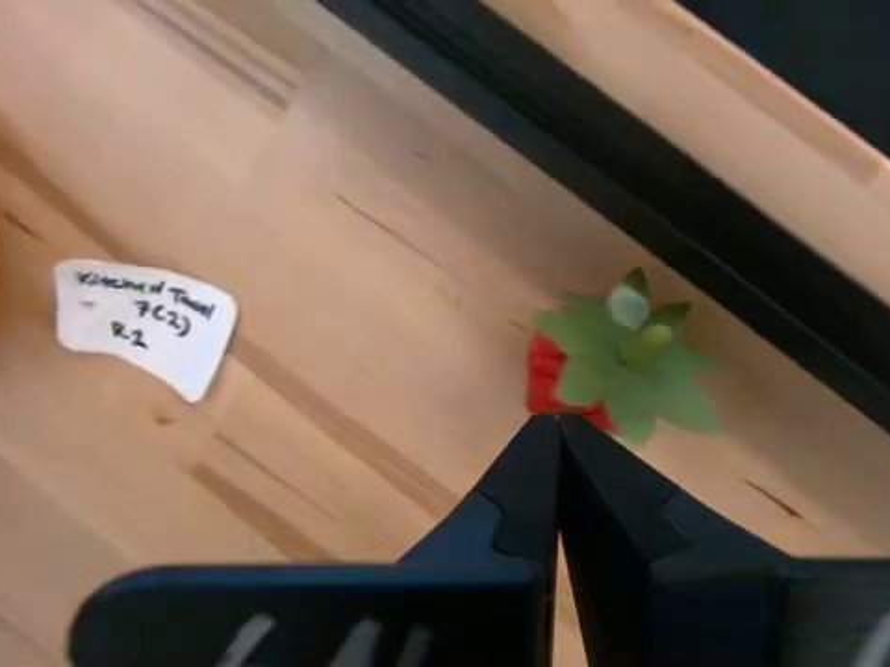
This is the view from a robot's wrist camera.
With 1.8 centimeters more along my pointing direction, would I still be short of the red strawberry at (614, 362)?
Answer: Yes.
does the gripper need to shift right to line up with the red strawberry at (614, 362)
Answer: Yes.
